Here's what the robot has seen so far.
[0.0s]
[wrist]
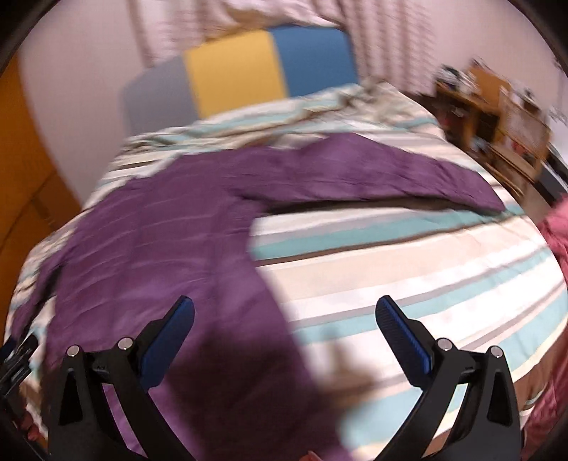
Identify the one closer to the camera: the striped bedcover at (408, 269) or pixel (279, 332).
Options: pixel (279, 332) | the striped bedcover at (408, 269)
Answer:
pixel (279, 332)
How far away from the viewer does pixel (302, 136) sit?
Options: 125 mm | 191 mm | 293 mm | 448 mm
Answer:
448 mm
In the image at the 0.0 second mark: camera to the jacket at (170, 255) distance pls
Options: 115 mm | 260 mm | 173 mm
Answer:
260 mm
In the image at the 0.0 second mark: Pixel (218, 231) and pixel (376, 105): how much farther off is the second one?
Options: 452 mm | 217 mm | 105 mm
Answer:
452 mm
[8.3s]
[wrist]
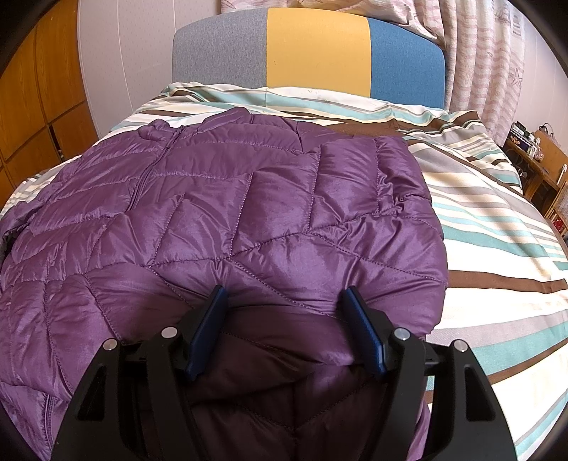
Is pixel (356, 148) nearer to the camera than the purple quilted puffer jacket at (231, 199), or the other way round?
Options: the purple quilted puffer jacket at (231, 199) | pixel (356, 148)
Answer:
the purple quilted puffer jacket at (231, 199)
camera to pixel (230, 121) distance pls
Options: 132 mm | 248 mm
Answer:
248 mm
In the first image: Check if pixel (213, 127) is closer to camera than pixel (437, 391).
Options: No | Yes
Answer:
No
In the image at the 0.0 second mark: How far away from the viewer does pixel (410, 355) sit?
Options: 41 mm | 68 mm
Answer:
68 mm
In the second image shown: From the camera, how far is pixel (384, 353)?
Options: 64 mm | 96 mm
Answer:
64 mm
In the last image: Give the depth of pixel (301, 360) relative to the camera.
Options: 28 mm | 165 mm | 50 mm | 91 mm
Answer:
91 mm
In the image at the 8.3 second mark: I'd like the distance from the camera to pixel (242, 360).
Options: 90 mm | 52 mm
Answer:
90 mm
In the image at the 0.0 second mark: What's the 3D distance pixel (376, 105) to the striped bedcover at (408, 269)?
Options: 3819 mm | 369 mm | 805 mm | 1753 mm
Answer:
805 mm
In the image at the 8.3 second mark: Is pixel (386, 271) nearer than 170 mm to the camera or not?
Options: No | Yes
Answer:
Yes
